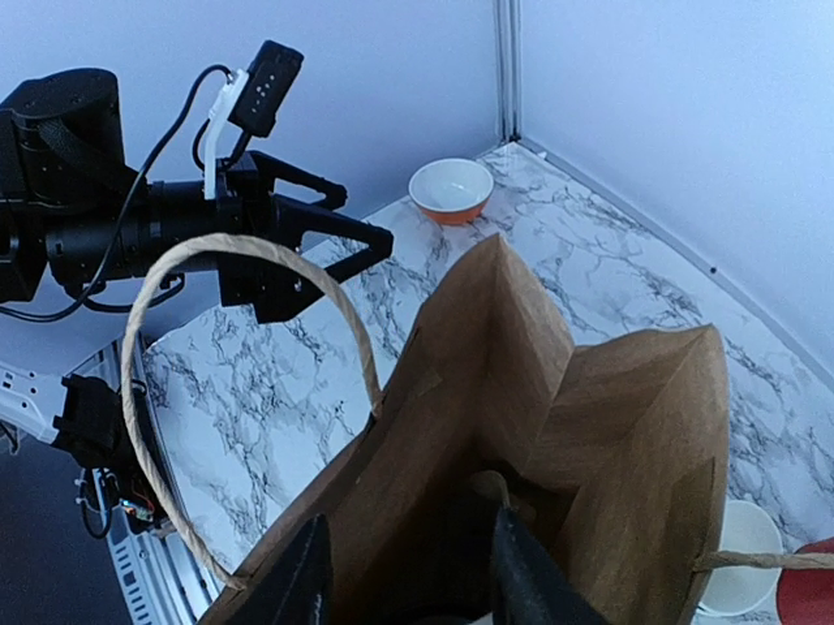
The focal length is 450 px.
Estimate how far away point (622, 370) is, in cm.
17.2
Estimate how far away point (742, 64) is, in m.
0.346
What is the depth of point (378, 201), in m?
0.738
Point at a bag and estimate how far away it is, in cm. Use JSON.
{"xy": [603, 435], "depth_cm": 23.4}
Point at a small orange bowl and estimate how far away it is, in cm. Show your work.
Position in the image: (450, 189)
Endpoints: (409, 192), (491, 192)
Span in the image = 491 - 409 = 82 px
True span: about 11.5 cm
Depth = focal length * true span / span in the image = 450 * 11.5 / 82 = 63.1 cm
